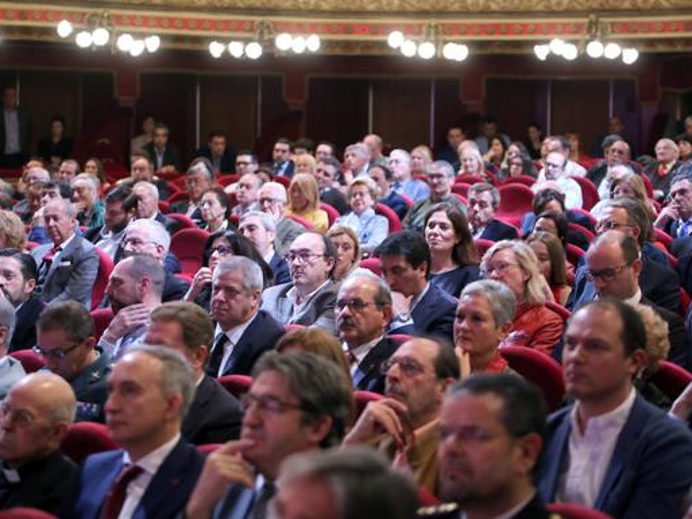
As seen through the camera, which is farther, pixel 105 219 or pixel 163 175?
pixel 163 175

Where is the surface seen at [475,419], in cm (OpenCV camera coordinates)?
(26, 32, 291)

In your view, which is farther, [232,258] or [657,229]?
[657,229]

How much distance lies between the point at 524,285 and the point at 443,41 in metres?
9.16

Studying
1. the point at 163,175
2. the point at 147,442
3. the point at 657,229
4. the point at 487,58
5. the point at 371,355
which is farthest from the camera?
the point at 487,58

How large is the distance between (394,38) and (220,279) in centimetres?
898

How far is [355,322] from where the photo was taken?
16.0 feet

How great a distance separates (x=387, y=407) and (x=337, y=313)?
1.42 meters

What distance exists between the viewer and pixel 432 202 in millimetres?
9370

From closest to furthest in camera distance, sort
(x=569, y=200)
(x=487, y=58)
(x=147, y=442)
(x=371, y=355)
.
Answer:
1. (x=147, y=442)
2. (x=371, y=355)
3. (x=569, y=200)
4. (x=487, y=58)

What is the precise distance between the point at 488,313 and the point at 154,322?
1.05 m

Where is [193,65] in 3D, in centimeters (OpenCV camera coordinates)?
(-170, -217, 1617)

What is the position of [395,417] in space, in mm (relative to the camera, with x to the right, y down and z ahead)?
(123, 388, 3558)

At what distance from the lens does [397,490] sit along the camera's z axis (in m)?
2.18

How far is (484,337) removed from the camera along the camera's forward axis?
4567 mm

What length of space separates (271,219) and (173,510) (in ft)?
13.5

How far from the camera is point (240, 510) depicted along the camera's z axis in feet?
10.8

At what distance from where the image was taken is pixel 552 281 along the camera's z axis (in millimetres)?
6309

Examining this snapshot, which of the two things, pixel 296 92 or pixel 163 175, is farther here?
pixel 296 92

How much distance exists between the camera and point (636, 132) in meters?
15.6

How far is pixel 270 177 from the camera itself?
1086 cm

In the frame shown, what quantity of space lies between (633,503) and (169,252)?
4.63 m

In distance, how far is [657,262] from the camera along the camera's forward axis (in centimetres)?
648
